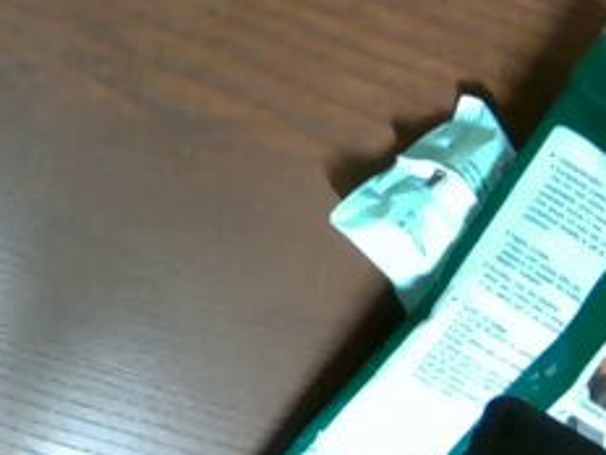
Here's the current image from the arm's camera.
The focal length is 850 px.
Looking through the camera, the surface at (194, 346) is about 0.396 m away.
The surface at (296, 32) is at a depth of 0.373 m.
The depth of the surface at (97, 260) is 0.376 m.
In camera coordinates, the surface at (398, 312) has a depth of 0.414 m.
